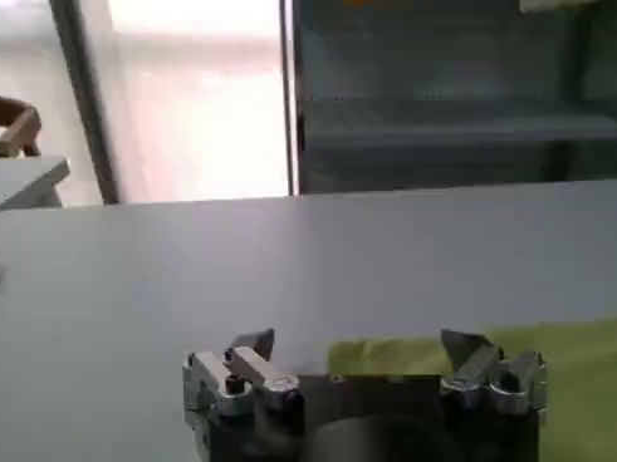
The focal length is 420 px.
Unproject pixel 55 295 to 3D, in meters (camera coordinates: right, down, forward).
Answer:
(-0.184, 0.047, 0.313)

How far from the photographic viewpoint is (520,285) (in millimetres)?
303

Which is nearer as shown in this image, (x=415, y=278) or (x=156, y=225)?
(x=415, y=278)

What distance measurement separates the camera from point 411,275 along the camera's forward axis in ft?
1.052

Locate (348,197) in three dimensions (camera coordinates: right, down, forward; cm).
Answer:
(4.6, -3.7, 46.7)

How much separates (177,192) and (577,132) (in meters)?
1.362

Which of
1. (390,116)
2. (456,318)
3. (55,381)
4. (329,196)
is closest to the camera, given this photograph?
(55,381)

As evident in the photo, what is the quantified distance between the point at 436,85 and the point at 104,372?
1.322 meters

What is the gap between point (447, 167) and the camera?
4.628ft

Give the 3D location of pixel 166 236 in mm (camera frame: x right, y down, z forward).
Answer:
(-130, 5, 392)

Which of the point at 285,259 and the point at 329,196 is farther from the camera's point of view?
the point at 329,196

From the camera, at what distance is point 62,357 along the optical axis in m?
0.255

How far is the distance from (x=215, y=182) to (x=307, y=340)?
1444 millimetres

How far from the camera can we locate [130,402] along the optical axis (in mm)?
223

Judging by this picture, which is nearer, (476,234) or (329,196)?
(476,234)

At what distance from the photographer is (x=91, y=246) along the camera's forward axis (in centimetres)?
37.9

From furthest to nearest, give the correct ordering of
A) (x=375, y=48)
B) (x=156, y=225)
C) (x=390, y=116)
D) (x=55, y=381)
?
1. (x=375, y=48)
2. (x=390, y=116)
3. (x=156, y=225)
4. (x=55, y=381)

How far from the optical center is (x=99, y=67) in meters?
1.463

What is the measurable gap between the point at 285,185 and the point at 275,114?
27.3cm

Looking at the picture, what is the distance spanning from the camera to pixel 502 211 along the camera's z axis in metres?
0.424

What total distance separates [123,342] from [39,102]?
1.580 meters

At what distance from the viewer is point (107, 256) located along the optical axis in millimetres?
362

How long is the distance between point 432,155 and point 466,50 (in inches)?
13.29
